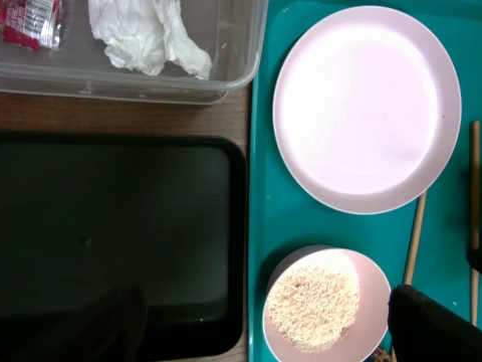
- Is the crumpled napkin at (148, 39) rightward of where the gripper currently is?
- No
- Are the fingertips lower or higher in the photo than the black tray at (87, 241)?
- Lower
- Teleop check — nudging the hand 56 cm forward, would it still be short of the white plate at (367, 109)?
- No
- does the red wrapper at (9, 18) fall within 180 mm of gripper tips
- No
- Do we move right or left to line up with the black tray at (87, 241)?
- Left
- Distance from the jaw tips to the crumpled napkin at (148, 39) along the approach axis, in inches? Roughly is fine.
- 8 in
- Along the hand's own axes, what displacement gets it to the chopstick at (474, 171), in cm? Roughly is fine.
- 22 cm to the right; 7 cm down; 25 cm forward
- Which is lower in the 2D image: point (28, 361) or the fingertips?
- Point (28, 361)
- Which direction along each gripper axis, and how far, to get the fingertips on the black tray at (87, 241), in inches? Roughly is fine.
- 6 in to the left; 4 in down; 6 in forward
